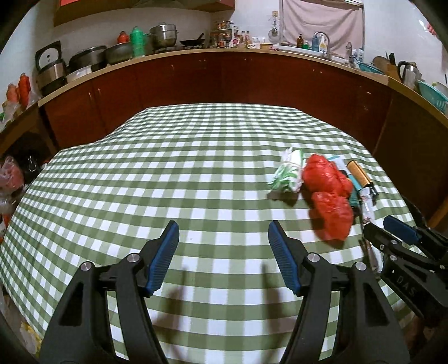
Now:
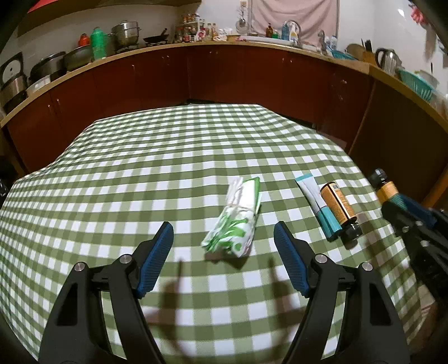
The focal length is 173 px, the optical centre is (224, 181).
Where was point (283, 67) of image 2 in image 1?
[313, 77]
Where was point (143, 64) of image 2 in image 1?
[181, 65]
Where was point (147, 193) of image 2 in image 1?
[216, 157]
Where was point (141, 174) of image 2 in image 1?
[208, 145]
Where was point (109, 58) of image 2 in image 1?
[149, 56]
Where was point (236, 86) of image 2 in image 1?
[268, 93]
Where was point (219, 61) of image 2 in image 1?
[252, 68]
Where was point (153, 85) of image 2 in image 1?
[190, 86]
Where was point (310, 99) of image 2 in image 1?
[337, 110]
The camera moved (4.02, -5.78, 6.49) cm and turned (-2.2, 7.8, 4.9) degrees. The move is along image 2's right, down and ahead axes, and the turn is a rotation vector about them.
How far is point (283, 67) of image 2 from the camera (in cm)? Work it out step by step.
In image 1: (313, 77)
Lens distortion: too large to triangulate
Depth ≈ 126.4 cm
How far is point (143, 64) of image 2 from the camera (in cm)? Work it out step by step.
In image 1: (181, 65)
Lens distortion: too large to triangulate
Depth ≈ 107.5 cm
